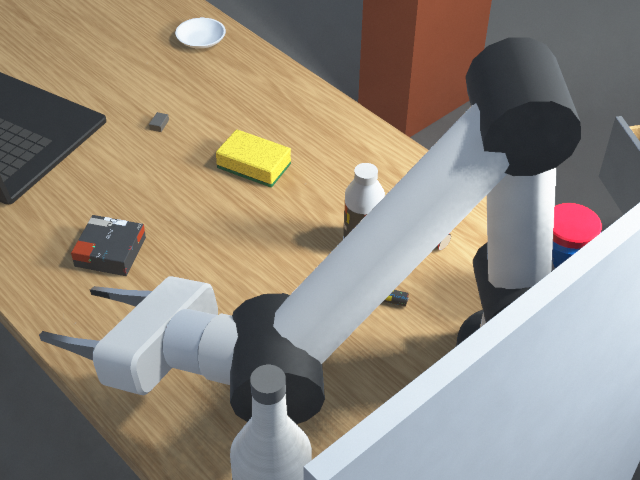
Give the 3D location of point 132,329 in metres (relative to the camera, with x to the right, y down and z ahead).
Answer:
(-0.193, 0.092, 1.036)

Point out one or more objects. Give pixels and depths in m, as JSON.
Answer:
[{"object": "sponge", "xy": [253, 158], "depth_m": 1.456}, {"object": "box", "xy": [108, 245], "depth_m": 1.336}]

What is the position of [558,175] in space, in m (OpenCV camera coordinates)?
(0.630, -0.170, 2.656)

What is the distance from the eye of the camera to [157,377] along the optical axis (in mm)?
1033

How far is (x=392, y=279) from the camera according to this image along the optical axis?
0.961 m

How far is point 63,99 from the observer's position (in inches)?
62.12

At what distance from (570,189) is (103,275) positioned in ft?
5.249

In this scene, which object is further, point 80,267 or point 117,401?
point 80,267

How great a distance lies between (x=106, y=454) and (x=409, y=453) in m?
1.373

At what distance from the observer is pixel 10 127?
5.015 feet

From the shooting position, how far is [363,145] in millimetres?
1528

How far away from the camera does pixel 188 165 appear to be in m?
1.492

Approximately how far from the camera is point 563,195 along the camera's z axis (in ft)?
8.537

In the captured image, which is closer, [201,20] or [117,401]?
[117,401]

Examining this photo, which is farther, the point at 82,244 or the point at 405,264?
the point at 82,244

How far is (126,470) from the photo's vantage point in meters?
2.022

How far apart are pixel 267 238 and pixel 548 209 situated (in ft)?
1.561

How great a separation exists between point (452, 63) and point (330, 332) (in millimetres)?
1851
